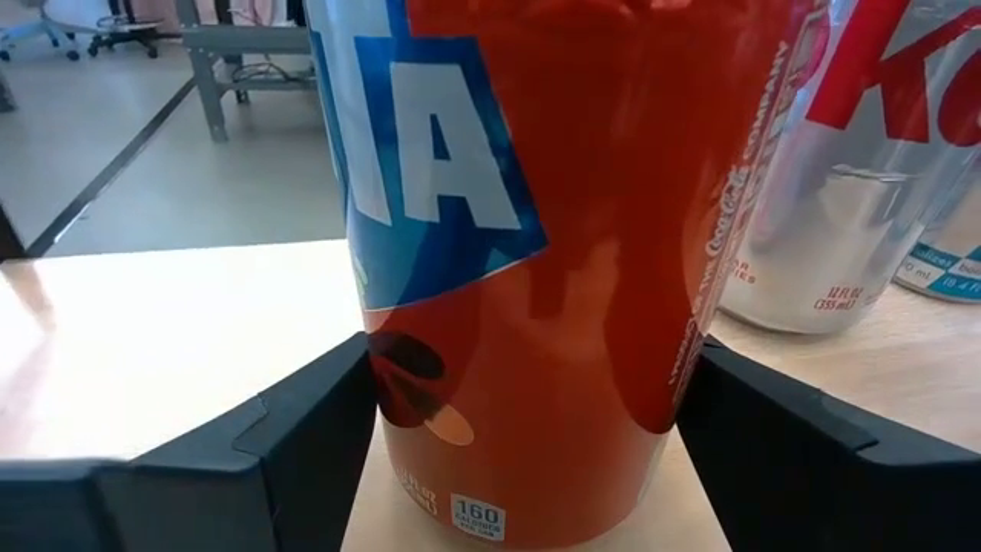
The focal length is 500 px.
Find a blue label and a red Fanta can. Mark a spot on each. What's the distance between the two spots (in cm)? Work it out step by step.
Blue label: at (445, 224), depth ≈ 6.0 cm
Red Fanta can: at (554, 128), depth ≈ 5.0 cm
Difference across the image ≈ 1.4 cm
Depth difference = 6.0 − 5.0 = 1.0 cm
Total distance = √(difference across the image² + depth difference²) = √(1.4² + 1.0²) = 1.7 cm
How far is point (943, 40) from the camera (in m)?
0.106
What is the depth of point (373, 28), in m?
0.050
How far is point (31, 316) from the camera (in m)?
0.150
